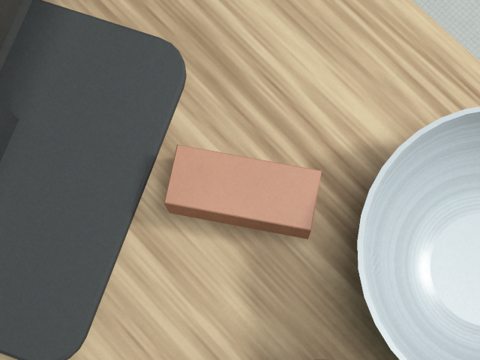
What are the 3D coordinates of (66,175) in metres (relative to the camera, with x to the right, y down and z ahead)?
(-0.108, -0.003, 0.477)

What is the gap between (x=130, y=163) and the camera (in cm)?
47.8

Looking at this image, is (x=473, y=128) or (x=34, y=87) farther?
(x=34, y=87)

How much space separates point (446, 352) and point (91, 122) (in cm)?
25.7

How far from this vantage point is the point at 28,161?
0.480m

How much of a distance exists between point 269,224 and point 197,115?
0.093 m

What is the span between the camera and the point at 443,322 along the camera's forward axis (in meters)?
0.453

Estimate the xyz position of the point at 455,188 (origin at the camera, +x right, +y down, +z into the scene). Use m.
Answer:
(0.132, 0.005, 0.469)

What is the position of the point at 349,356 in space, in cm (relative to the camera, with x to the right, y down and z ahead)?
(6.5, 10.5, 45.5)

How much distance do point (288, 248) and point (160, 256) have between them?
79mm

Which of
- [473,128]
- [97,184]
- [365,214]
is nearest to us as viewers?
[365,214]

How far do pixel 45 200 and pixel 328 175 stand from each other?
178mm

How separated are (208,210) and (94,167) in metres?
0.082

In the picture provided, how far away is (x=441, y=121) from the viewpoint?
42.7 centimetres

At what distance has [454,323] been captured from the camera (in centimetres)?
45.4

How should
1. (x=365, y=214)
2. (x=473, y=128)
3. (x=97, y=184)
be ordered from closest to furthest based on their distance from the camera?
(x=365, y=214)
(x=473, y=128)
(x=97, y=184)

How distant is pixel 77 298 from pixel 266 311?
11.4 centimetres

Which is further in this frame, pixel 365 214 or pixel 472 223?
pixel 472 223

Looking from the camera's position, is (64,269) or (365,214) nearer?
(365,214)

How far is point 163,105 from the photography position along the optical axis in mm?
487

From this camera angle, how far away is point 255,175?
1.486 ft

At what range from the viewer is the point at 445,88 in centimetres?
49.5

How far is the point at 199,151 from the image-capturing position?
45.8cm
